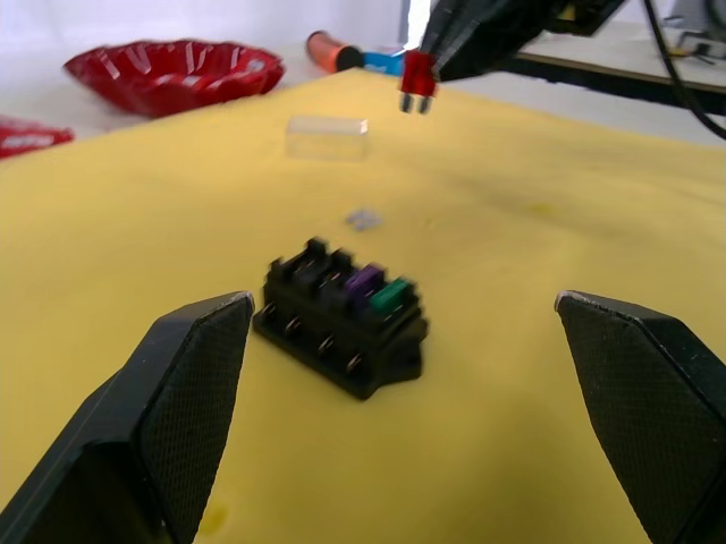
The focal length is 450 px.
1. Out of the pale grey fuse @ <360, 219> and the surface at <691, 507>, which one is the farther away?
The pale grey fuse @ <360, 219> is the more distant one.
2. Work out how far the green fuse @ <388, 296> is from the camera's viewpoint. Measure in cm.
17.6 centimeters.
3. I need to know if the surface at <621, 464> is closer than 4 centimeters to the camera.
no
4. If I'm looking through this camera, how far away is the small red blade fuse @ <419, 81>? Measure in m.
Estimated at 0.154 meters.
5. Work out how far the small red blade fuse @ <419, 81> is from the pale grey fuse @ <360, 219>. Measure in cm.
Close to 14.2 centimeters.
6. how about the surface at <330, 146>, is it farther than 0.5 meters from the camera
no
